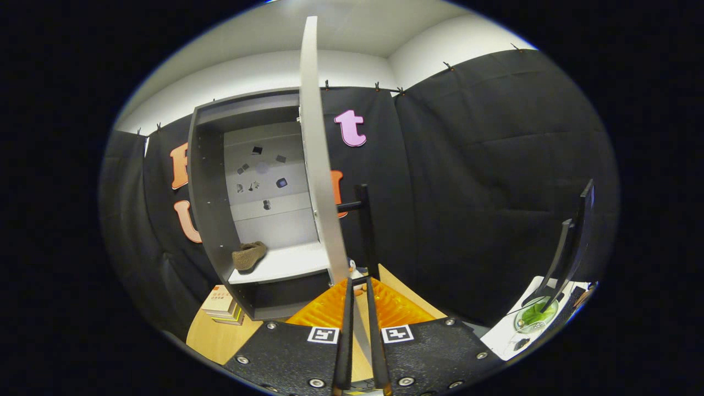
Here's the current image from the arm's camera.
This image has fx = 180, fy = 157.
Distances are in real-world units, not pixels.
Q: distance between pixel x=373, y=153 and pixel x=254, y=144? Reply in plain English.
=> Straight-line distance, pixel x=373, y=153 to pixel x=254, y=144: 67 centimetres.
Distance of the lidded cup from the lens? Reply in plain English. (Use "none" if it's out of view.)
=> none
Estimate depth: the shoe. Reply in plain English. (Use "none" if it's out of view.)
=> Measured from the camera, the shoe is 47 centimetres away.
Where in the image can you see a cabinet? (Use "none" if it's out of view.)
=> x=206, y=181
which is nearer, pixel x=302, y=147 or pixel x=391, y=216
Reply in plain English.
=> Between pixel x=302, y=147 and pixel x=391, y=216, the one more in the foreground is pixel x=302, y=147.
